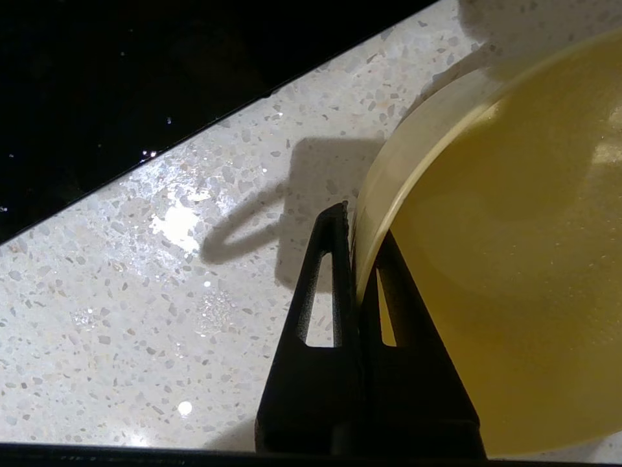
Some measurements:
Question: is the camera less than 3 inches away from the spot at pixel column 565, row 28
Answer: nope

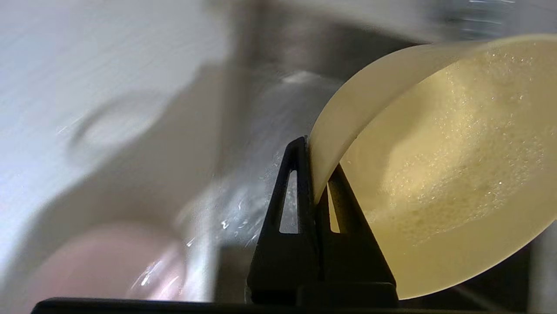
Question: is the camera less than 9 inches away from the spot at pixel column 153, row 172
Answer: nope

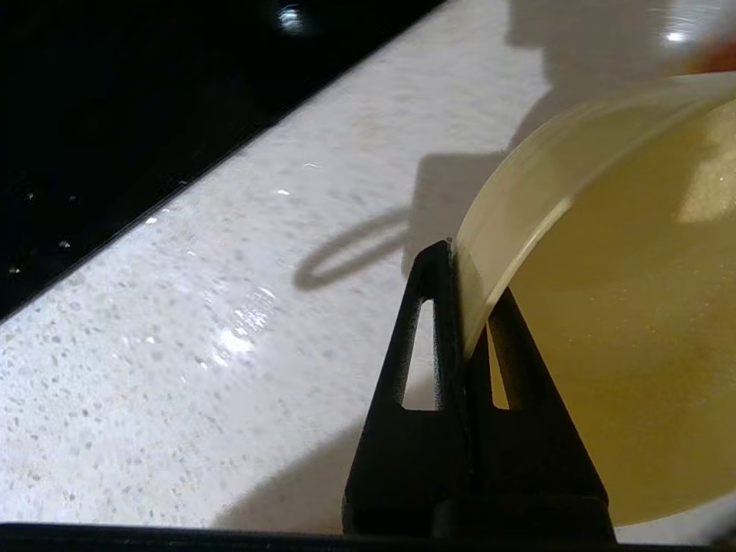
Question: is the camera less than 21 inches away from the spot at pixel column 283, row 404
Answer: yep

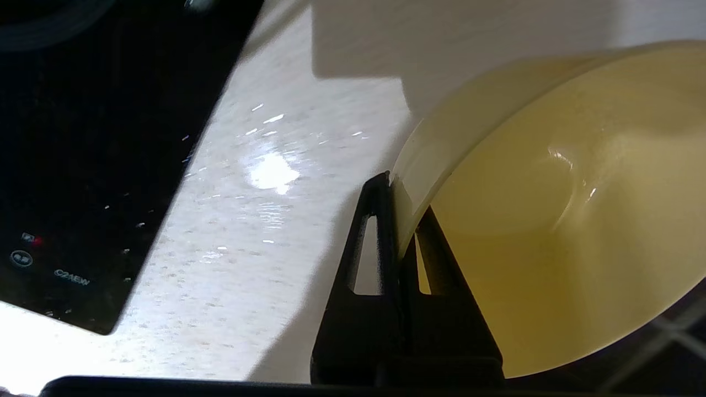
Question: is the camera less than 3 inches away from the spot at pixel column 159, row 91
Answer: nope

